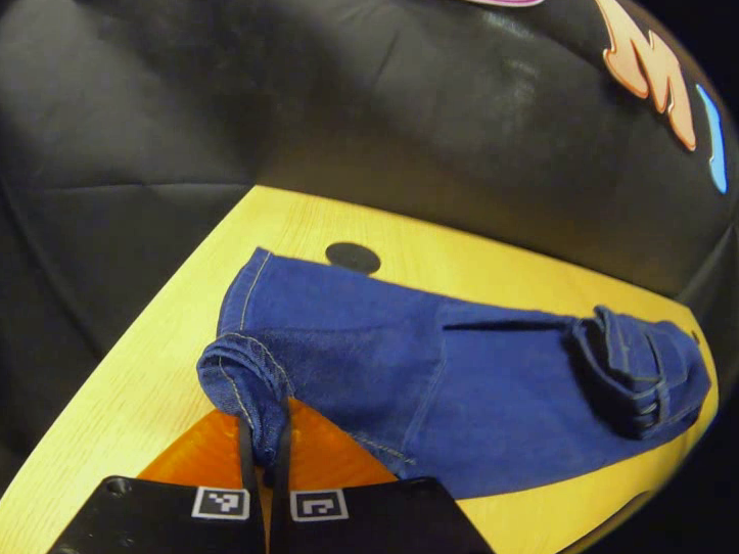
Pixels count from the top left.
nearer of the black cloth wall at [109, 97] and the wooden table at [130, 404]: wooden table
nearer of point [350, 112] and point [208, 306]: point [208, 306]
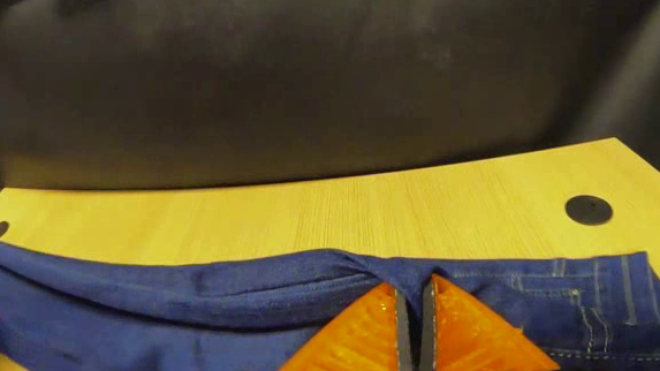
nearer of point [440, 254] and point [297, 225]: point [440, 254]
